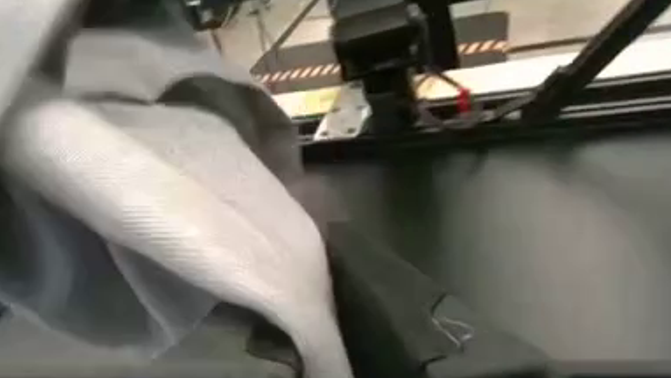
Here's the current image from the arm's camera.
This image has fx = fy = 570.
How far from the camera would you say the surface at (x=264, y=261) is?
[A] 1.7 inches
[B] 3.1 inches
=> [B]
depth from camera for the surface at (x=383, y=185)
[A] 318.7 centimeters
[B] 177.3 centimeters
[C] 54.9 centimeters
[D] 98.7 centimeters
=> [C]
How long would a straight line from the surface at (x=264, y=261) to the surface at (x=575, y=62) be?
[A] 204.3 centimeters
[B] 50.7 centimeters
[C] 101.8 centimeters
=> [B]
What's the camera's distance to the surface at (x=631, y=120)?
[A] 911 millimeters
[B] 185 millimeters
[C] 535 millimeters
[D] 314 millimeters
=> [C]
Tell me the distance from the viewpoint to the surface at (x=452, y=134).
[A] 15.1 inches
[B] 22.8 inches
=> [B]
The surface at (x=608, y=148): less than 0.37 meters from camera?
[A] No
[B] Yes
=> [A]
